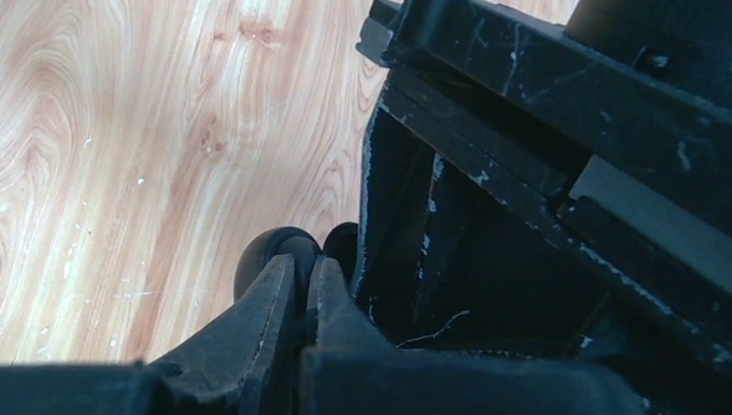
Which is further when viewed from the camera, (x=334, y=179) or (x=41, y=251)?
(x=334, y=179)

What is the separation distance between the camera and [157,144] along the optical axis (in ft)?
1.124

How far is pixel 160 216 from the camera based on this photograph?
13.44 inches

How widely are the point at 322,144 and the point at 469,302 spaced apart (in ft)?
1.011

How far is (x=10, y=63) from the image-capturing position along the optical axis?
0.977 ft

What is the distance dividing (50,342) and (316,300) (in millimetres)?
271

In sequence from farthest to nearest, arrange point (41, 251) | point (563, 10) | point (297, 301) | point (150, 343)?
1. point (563, 10)
2. point (150, 343)
3. point (41, 251)
4. point (297, 301)

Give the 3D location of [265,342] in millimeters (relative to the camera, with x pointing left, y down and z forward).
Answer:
(17, 22, 86)

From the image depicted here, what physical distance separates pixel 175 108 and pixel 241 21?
83 mm

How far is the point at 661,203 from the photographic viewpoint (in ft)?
0.232

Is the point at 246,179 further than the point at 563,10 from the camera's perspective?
No

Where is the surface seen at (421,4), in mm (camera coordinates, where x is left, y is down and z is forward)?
(-9, -35, 92)

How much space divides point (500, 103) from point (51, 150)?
0.301 meters

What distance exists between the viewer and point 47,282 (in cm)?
30.3

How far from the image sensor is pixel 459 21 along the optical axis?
8.8 cm

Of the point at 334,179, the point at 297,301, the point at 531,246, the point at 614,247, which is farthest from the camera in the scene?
the point at 334,179

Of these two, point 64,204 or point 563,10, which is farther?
point 563,10

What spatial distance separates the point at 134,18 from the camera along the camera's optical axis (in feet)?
1.112

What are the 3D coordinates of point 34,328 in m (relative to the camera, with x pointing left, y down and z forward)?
(0.196, 0.072, 0.297)

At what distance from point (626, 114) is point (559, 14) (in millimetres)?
564

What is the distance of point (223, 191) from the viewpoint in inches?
14.38

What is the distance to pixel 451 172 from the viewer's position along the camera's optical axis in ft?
0.354

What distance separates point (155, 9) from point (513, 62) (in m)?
0.331
